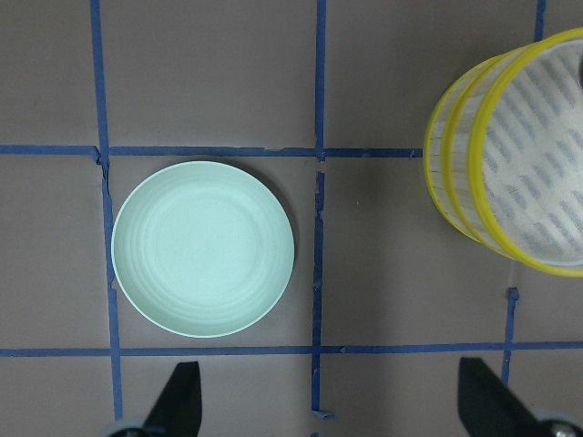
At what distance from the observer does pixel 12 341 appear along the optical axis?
496 millimetres

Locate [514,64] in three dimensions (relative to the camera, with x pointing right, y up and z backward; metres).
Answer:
(0.187, 0.132, -0.357)

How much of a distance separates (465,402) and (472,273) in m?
0.400

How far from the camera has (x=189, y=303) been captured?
491 millimetres

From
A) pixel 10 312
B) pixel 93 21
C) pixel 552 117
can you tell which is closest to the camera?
pixel 552 117

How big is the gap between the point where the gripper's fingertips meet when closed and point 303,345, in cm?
36.8

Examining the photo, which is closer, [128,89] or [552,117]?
[552,117]

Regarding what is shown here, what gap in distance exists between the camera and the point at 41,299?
490 millimetres

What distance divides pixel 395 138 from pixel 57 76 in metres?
0.375

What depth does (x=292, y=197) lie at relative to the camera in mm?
486

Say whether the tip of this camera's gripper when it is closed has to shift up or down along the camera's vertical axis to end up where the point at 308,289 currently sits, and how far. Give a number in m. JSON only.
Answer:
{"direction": "down", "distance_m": 0.026}

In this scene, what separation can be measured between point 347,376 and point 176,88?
39.5cm

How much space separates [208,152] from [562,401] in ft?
1.794

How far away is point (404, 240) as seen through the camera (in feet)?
1.641

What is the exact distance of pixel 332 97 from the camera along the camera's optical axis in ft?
1.539

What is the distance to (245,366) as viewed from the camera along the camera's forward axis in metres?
0.516

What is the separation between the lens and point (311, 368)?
0.520 metres

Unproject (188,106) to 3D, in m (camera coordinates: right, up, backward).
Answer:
(-0.116, 0.125, -0.464)

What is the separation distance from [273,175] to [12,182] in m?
0.289

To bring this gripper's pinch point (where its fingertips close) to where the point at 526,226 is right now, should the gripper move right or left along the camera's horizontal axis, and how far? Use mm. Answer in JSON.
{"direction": "right", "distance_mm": 215}

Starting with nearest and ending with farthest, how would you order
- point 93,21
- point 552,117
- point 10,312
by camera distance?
point 552,117 < point 93,21 < point 10,312

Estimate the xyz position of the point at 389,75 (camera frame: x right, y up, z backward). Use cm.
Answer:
(10.6, 16.1, -46.8)

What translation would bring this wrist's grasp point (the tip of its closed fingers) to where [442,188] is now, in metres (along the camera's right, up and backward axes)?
(0.144, 0.090, -0.285)

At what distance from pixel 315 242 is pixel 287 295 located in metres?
0.072

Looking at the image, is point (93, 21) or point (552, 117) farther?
point (93, 21)

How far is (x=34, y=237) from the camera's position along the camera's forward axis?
1.568ft

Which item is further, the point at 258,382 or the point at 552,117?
the point at 258,382
